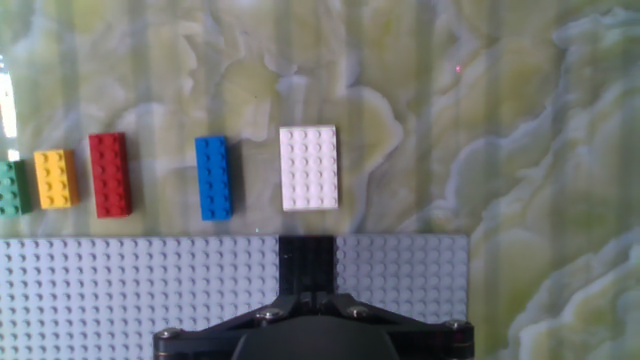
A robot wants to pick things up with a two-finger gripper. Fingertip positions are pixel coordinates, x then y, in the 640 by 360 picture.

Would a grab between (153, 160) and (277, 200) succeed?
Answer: Yes

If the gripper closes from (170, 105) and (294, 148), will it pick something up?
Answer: No

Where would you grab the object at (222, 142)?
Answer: [[181, 179], [250, 174]]

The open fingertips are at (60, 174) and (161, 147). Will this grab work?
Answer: No

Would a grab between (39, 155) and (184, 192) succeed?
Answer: No

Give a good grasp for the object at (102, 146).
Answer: [[101, 103], [125, 244]]

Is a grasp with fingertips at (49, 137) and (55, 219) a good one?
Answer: Yes

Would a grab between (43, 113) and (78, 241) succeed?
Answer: Yes

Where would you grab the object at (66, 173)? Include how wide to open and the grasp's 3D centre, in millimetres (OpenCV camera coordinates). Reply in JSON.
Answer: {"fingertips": [[36, 122], [79, 233]], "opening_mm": 66, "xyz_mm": [-149, 2, 256]}

